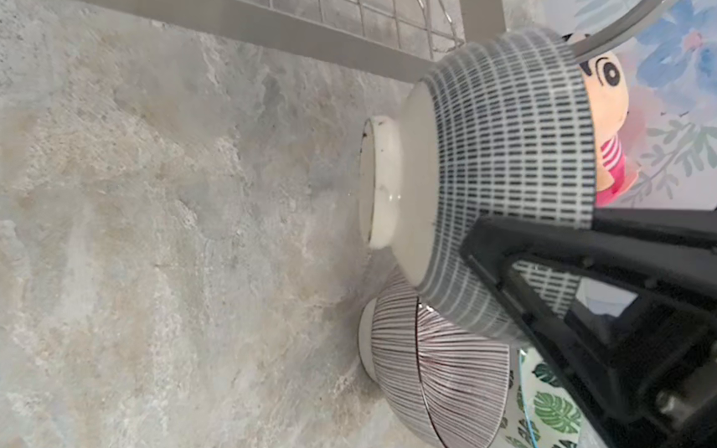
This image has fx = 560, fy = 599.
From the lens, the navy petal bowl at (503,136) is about 18.3 cm away.
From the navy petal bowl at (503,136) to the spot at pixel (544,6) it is 64.4 cm.
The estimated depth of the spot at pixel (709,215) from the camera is 19.0 cm.
